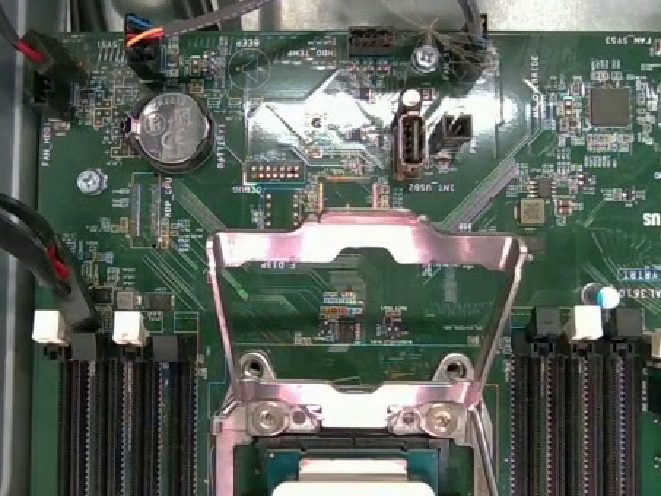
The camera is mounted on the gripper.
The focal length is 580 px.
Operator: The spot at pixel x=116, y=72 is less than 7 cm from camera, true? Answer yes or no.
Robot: No
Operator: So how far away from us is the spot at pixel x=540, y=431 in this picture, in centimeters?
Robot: Approx. 15.5 cm
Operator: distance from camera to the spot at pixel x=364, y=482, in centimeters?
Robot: Approx. 14.5 cm
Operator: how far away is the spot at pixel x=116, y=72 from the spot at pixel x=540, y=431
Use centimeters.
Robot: Approx. 15.6 cm
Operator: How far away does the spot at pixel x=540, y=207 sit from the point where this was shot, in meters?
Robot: Approx. 0.162 m
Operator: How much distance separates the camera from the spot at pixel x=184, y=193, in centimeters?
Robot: Approx. 16.4 cm
